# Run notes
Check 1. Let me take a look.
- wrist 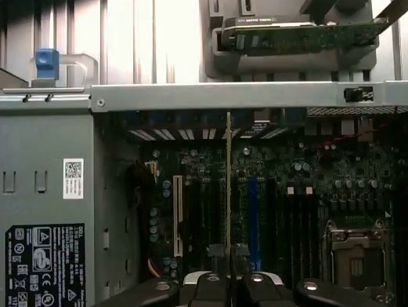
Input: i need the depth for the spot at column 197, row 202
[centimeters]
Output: I'd say 34.1 centimetres.
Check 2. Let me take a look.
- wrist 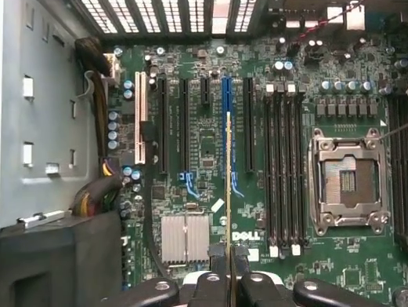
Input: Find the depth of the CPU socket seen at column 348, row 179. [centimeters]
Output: 29.3 centimetres from the camera.
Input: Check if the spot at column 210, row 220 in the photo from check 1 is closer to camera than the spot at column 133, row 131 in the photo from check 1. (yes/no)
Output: No.
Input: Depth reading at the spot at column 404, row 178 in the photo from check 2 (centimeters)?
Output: Roughly 29.1 centimetres.
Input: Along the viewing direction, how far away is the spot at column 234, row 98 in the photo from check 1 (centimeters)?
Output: Estimated at 19.7 centimetres.
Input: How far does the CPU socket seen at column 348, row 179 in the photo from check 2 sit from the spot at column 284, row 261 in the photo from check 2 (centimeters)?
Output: Best guess: 9.9 centimetres.
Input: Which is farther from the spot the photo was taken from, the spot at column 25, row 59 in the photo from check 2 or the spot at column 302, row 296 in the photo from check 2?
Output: The spot at column 25, row 59 in the photo from check 2 is farther.
